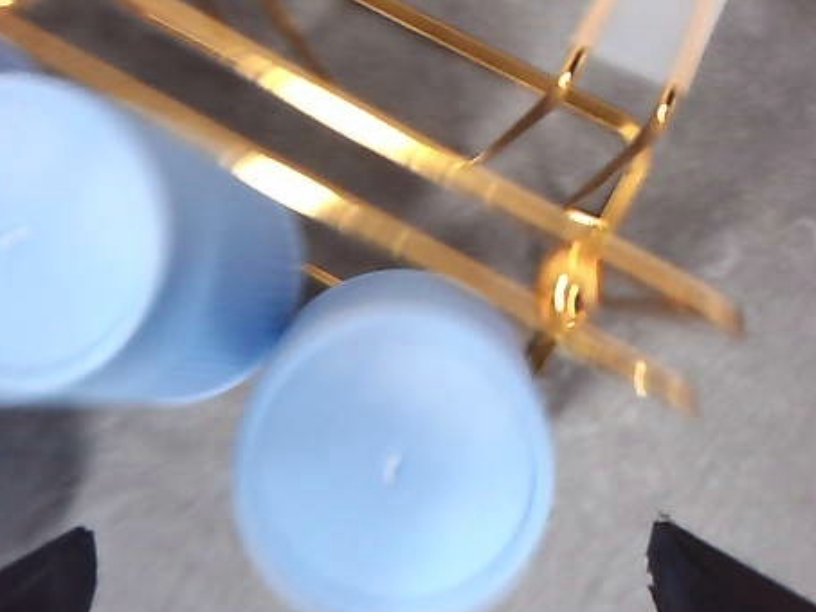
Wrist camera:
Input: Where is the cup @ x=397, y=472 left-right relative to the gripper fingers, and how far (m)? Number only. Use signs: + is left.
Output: -0.003
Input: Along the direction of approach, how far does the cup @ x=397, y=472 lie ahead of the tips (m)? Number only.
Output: 0.019
